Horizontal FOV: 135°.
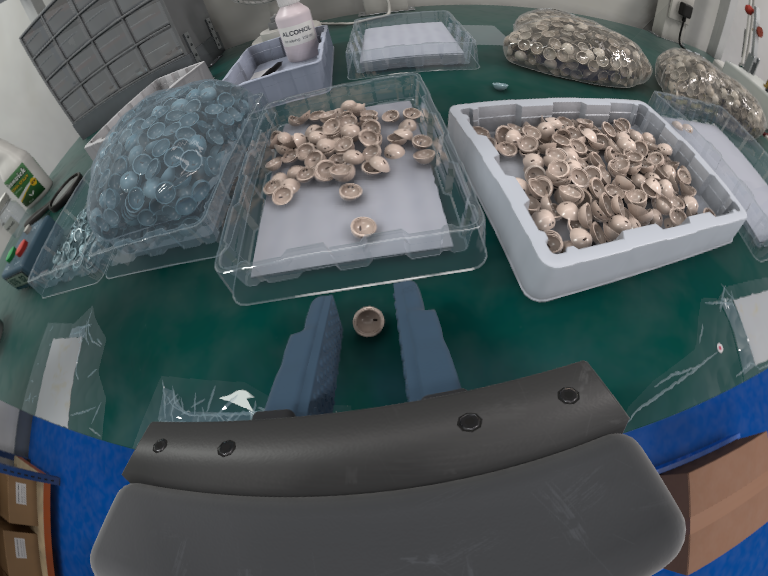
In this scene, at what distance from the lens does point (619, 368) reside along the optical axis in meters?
0.135

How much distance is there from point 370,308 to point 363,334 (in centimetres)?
1.4

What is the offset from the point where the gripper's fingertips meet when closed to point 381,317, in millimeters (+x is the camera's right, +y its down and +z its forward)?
(7, 6, 12)

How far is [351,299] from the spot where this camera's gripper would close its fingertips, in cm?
2.8

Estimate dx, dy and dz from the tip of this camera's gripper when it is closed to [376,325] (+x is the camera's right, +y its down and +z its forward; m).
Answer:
(0.004, 0.010, 0.014)

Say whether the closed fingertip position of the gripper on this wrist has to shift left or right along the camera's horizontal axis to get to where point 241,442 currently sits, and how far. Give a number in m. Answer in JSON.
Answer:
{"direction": "left", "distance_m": 0.022}

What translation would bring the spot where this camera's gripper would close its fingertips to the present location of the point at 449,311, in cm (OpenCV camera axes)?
(4.2, 0.3, 1.4)

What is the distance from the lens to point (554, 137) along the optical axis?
8.16 inches

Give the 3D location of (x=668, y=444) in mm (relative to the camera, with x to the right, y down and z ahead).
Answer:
(862, 474, 642)

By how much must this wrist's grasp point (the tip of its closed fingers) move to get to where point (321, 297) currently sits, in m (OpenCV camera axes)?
(-0.020, -0.005, -0.006)

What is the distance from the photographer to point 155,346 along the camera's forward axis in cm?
18.0

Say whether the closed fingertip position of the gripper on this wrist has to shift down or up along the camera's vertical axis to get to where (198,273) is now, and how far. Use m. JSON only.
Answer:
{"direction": "up", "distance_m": 0.019}

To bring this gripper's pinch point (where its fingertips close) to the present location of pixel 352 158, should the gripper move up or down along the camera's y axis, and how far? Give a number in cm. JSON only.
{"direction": "up", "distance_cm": 10.1}

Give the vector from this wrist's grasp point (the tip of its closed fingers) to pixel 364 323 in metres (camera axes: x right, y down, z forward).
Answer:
(-0.002, 0.009, 0.016)

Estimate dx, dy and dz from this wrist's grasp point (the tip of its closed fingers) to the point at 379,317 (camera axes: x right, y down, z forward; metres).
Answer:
(0.006, 0.006, 0.014)

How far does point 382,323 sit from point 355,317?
14 mm

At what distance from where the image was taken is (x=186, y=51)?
42.9 centimetres

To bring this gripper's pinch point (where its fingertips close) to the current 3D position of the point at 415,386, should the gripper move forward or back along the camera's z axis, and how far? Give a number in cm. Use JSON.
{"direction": "back", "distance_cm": 6.6}

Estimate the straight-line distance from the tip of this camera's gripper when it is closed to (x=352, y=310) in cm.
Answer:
2.4

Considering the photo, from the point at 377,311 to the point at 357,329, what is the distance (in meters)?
0.014
